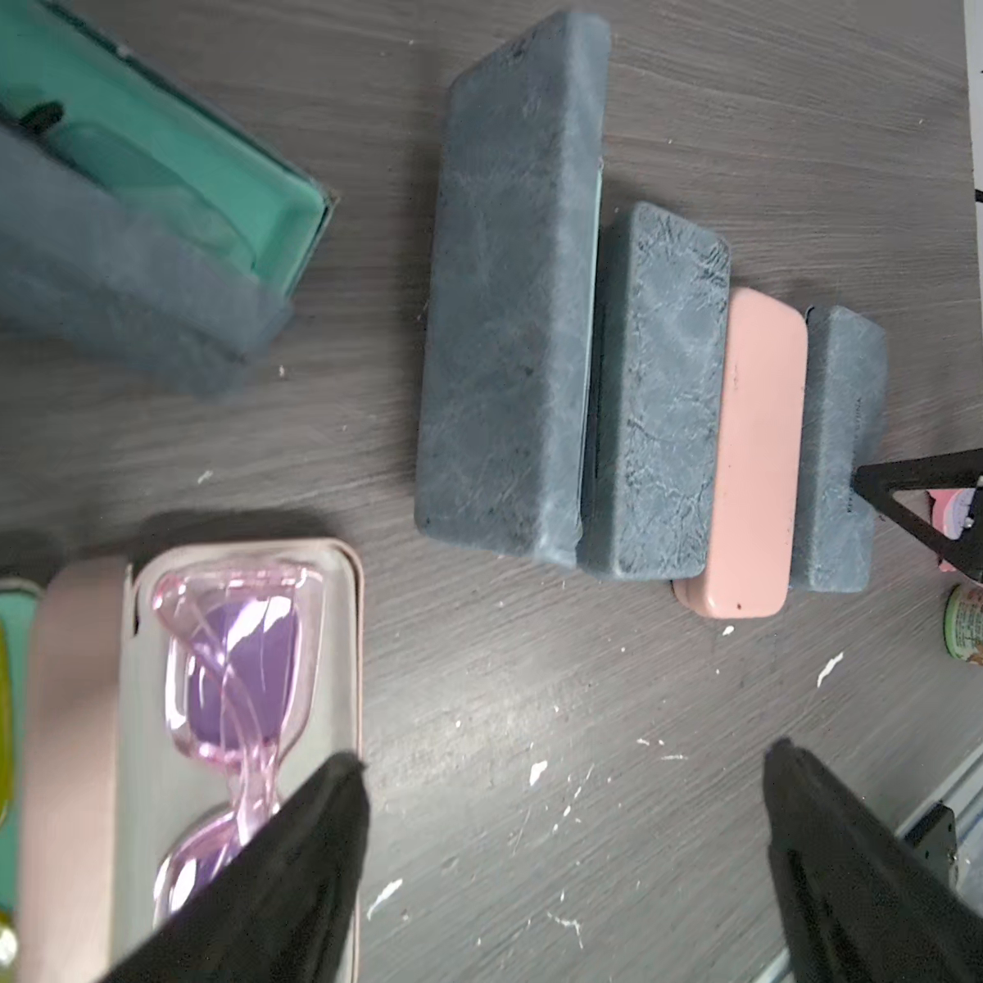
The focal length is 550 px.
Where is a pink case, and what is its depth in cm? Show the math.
Position in the image: (744, 582)
Opposite edges: (724, 617), (787, 305)
Apparent span = √((787 − 724)² + (617 − 305)²) = 318 px
Real span ≈ 16.3 cm
Distance = focal length × real span ÷ apparent span = 550 × 16.3 ÷ 318 = 28.2 cm
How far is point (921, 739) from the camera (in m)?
0.46
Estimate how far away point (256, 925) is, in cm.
6.6
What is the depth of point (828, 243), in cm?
37.8
